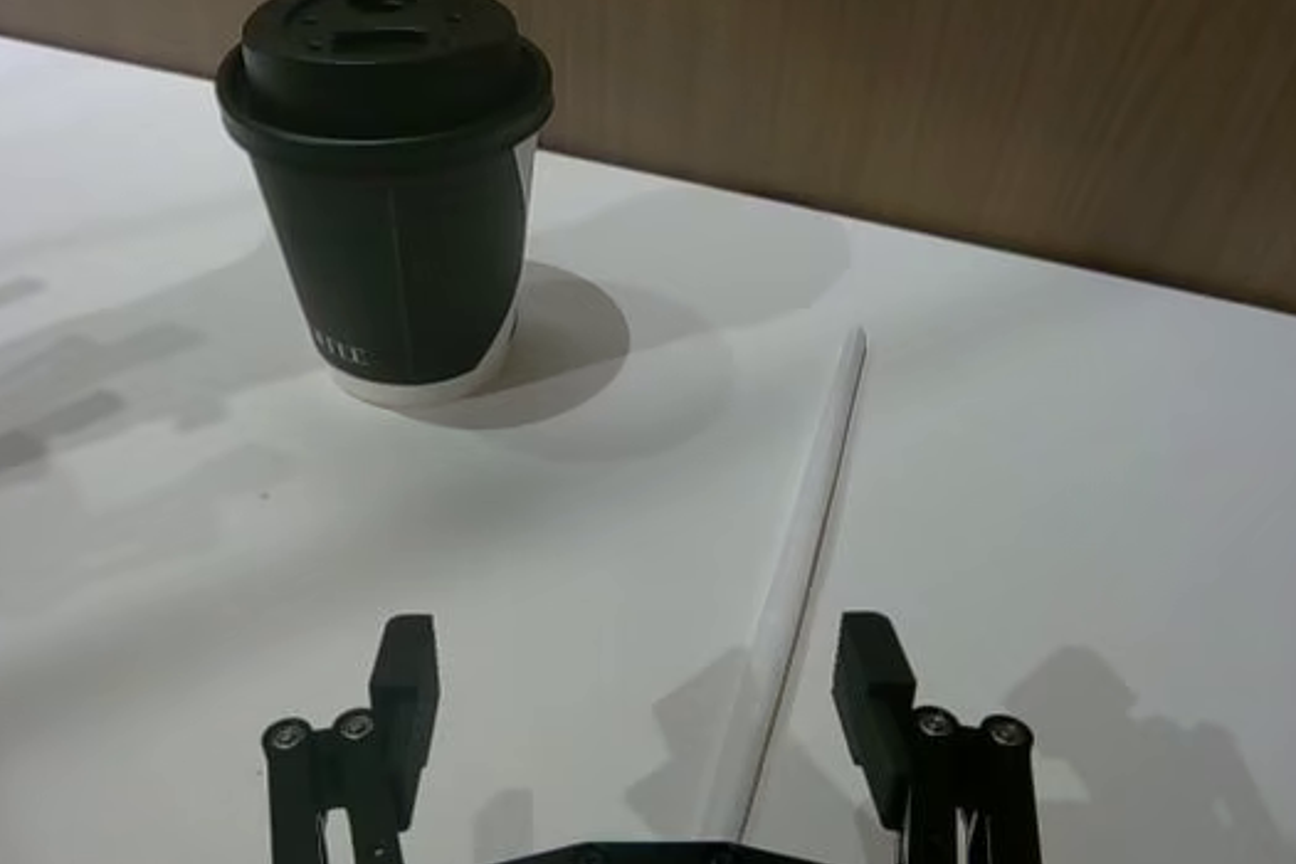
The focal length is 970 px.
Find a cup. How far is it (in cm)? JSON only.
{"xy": [383, 97], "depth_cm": 22.9}
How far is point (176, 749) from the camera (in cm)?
21.6
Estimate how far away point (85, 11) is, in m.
0.50
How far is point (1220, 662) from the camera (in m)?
0.24
